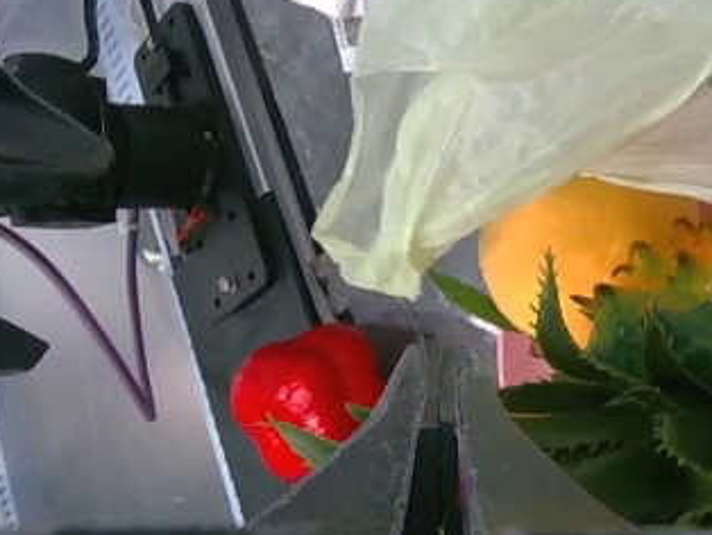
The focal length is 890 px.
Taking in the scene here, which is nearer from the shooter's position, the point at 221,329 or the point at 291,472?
the point at 291,472

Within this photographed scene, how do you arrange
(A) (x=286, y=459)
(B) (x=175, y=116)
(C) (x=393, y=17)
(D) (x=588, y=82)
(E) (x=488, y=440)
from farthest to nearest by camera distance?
1. (B) (x=175, y=116)
2. (A) (x=286, y=459)
3. (C) (x=393, y=17)
4. (D) (x=588, y=82)
5. (E) (x=488, y=440)

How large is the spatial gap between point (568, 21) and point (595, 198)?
58 millimetres

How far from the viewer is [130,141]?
20.13 inches

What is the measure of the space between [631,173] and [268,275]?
0.297 m

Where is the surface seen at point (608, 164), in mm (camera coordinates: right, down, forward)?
(76, -31, 260)

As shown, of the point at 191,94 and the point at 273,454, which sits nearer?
the point at 273,454

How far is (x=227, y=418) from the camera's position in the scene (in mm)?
568

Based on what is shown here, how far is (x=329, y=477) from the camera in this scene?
0.301ft

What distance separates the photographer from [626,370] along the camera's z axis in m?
0.200

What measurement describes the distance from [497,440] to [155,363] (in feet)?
1.830

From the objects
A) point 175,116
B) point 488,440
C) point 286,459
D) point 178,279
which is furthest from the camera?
point 178,279

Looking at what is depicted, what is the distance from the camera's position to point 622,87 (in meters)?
0.226

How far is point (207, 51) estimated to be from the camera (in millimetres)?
563

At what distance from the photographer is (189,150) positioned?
1.753 ft

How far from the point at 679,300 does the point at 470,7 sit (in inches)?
4.68

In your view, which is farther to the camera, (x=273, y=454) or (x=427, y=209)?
(x=273, y=454)

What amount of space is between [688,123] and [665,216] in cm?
3.1

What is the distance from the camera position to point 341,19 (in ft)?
1.530

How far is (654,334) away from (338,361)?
0.238 m

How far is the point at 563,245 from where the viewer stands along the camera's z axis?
277mm

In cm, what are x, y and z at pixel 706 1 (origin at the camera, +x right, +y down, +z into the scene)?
(9.3, -7.1, 22.6)

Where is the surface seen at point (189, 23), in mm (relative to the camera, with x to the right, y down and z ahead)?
(-104, -154, 568)
